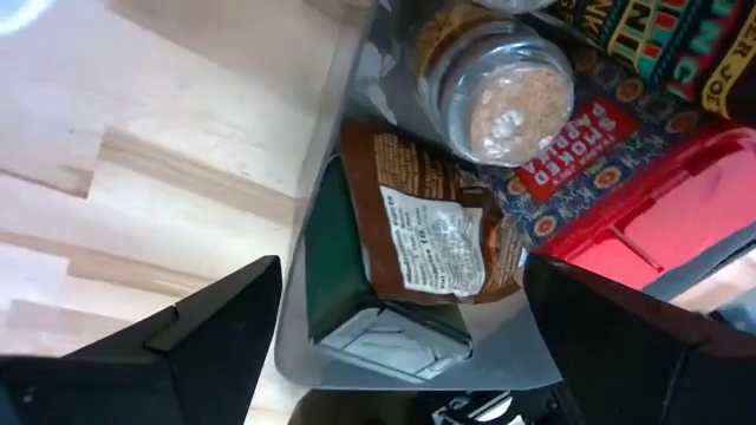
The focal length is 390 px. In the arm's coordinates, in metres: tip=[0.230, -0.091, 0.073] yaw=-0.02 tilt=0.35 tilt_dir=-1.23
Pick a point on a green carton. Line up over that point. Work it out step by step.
Green carton: pixel (378, 296)
Where the gripper would land: (389, 185)
Error right in the image ~ -0.009 m
Error up in the image ~ -0.012 m
Image right, in the arm's axes = (cos(yaw), sin(yaw)) = (cos(-0.02), sin(-0.02)) = (1.000, -0.020)
Image up, in the arm's axes = (-sin(yaw), cos(yaw)) = (0.020, 1.000)
Move = error right * image right + error up * image up = -0.009 * (1.000, -0.020) + (-0.012) * (0.020, 1.000) = (-0.009, -0.012) m
New position = tip + move = (0.230, -0.091) + (-0.009, -0.012) = (0.221, -0.103) m
Length of the move = sqrt((-0.009)**2 + (-0.012)**2) = 0.015 m
Lined up to begin with (within 0.02 m)? 0.015 < 0.02, so yes
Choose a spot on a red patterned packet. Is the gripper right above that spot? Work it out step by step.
Red patterned packet: pixel (591, 146)
Where the gripper would land: (389, 185)
Error right in the image ~ 0.057 m
Error up in the image ~ 0.026 m
Image right, in the arm's axes = (cos(yaw), sin(yaw)) = (cos(-0.02), sin(-0.02)) = (1.000, -0.020)
Image up, in the arm's axes = (-sin(yaw), cos(yaw)) = (0.020, 1.000)
Move = error right * image right + error up * image up = 0.057 * (1.000, -0.020) + 0.026 * (0.020, 1.000) = (0.058, 0.025) m
New position = tip + move = (0.230, -0.091) + (0.058, 0.025) = (0.288, -0.066) m
Length of the move = sqrt(0.058**2 + 0.025**2) = 0.063 m
Lined up (within 0.02 m)? 0.063 >= 0.02, so no
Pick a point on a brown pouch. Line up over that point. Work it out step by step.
Brown pouch: pixel (431, 218)
Where the gripper would land: (389, 185)
Error right in the image ~ 0.016 m
Error up in the image ~ -0.015 m
Image right, in the arm's axes = (cos(yaw), sin(yaw)) = (cos(-0.02), sin(-0.02)) = (1.000, -0.020)
Image up, in the arm's axes = (-sin(yaw), cos(yaw)) = (0.020, 1.000)
Move = error right * image right + error up * image up = 0.016 * (1.000, -0.020) + (-0.015) * (0.020, 1.000) = (0.016, -0.015) m
New position = tip + move = (0.230, -0.091) + (0.016, -0.015) = (0.246, -0.106) m
Length of the move = sqrt(0.016**2 + (-0.015)**2) = 0.022 m
Lined up to begin with (within 0.02 m)? 0.022 >= 0.02, so no
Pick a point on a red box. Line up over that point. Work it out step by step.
Red box: pixel (673, 213)
Where the gripper would land: (389, 185)
Error right in the image ~ 0.070 m
Error up in the image ~ 0.018 m (as if seen from straight overhead; perspective puts the point's pixel below the landing spot)
Image right, in the arm's axes = (cos(yaw), sin(yaw)) = (cos(-0.02), sin(-0.02)) = (1.000, -0.020)
Image up, in the arm's axes = (-sin(yaw), cos(yaw)) = (0.020, 1.000)
Move = error right * image right + error up * image up = 0.070 * (1.000, -0.020) + 0.018 * (0.020, 1.000) = (0.070, 0.017) m
New position = tip + move = (0.230, -0.091) + (0.070, 0.017) = (0.300, -0.074) m
Length of the move = sqrt(0.070**2 + 0.017**2) = 0.072 m
Lined up to begin with (within 0.02 m)? 0.072 >= 0.02, so no
